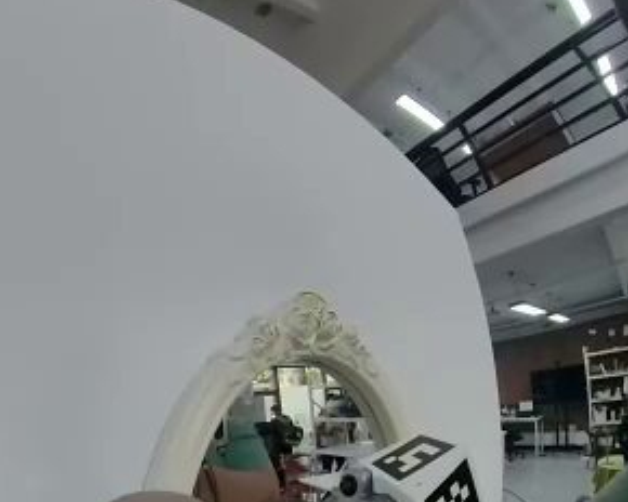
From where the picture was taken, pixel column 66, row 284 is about 34.0 cm away.
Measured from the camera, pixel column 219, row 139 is 64.6 cm away.
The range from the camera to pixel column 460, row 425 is 81.6 cm.
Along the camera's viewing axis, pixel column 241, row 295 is 51.1 cm out.
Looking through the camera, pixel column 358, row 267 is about 74.2 cm away.
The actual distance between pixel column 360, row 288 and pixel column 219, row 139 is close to 40.1 cm.
